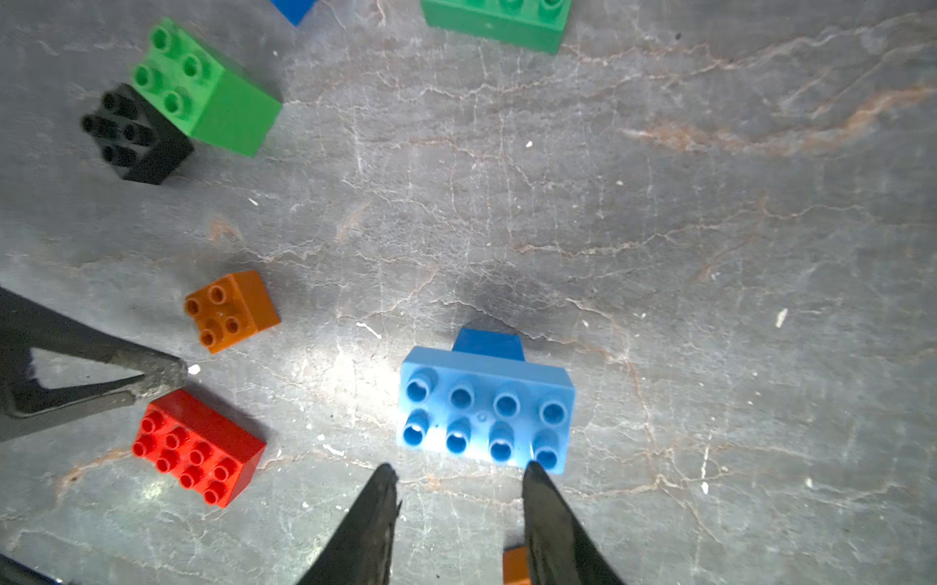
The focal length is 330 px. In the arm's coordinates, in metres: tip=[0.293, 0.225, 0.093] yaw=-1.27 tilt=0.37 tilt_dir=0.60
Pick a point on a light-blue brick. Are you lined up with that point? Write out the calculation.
Light-blue brick: pixel (483, 409)
Spot straight below the gripper: (468, 434)
Error right in the picture ≈ 0.005 m
Error up in the picture ≈ 0.008 m
Picture right, in the arm's axes = (cos(yaw), sin(yaw)) = (cos(-1.27), sin(-1.27)) = (0.296, -0.955)
Picture up, in the arm's axes = (-sin(yaw), cos(yaw)) = (0.955, 0.296)
Move = error right × picture right + error up × picture up = 0.005 × (0.296, -0.955) + 0.008 × (0.955, 0.296) = (0.009, -0.002) m
New position = tip + move = (0.293, 0.225) + (0.009, -0.002) = (0.302, 0.223) m
Distance to move = √(0.009² + (-0.002)²) = 0.009 m
Lined up (within 0.02 m)? 0.009 < 0.02, so yes
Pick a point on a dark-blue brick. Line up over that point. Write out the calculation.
Dark-blue brick: pixel (488, 344)
Spot straight below the gripper: (468, 434)
Error right in the picture ≈ 0.005 m
Error up in the picture ≈ 0.019 m
Picture right, in the arm's axes = (cos(yaw), sin(yaw)) = (cos(-1.27), sin(-1.27)) = (0.296, -0.955)
Picture up, in the arm's axes = (-sin(yaw), cos(yaw)) = (0.955, 0.296)
Move = error right × picture right + error up × picture up = 0.005 × (0.296, -0.955) + 0.019 × (0.955, 0.296) = (0.020, 0.001) m
New position = tip + move = (0.293, 0.225) + (0.020, 0.001) = (0.313, 0.226) m
Distance to move = √(0.020² + 0.001²) = 0.02002 m
Already lined up (within 0.02 m)? 0.02002 ≥ 0.02, so no
